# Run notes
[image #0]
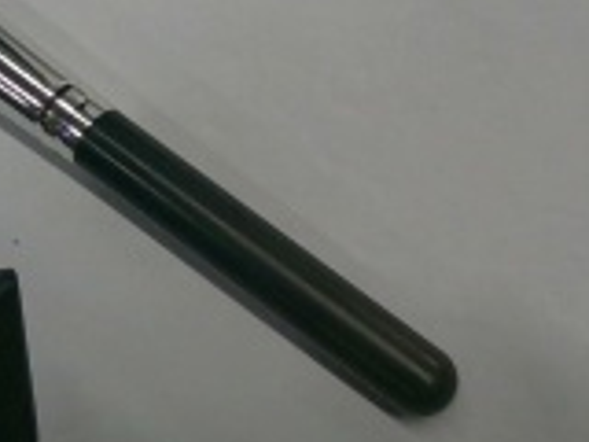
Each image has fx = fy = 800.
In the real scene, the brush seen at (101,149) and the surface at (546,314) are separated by 3 inches, point to point.
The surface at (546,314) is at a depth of 5 inches.
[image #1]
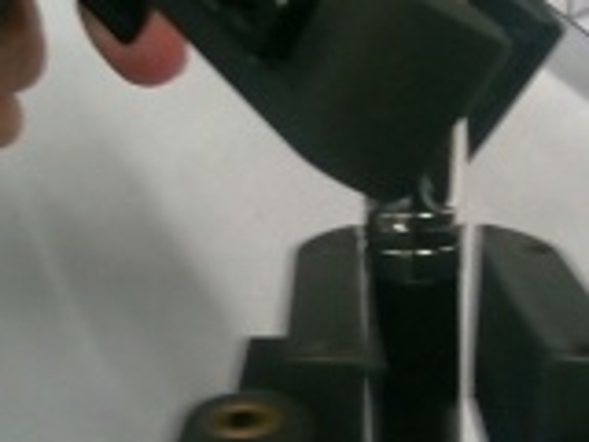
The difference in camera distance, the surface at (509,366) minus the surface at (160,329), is -7 inches.
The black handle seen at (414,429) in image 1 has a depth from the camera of 3 inches.
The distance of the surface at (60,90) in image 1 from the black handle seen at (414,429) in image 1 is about 11 inches.
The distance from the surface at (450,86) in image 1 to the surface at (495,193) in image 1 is 8 inches.
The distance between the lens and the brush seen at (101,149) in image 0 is 5 inches.
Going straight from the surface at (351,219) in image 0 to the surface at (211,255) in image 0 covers 1 inch.
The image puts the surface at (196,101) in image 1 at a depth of 13 inches.
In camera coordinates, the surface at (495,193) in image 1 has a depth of 10 inches.
